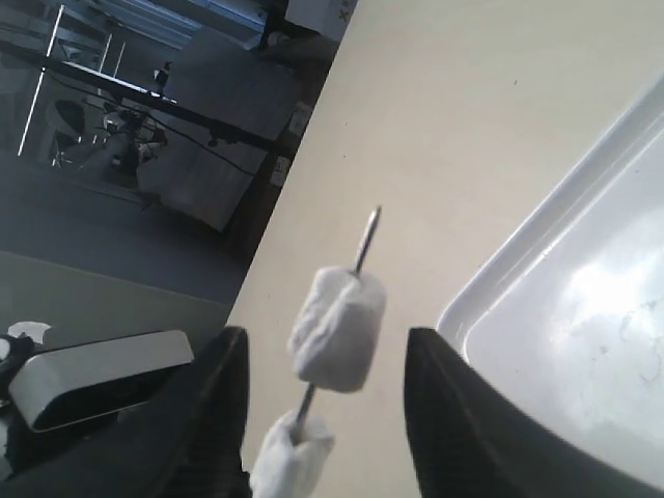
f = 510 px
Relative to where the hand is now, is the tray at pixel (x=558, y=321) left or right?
right
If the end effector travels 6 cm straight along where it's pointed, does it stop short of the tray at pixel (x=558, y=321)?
Yes
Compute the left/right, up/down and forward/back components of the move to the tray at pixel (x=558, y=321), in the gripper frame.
10.7 cm right; 5.2 cm down; 10.5 cm forward
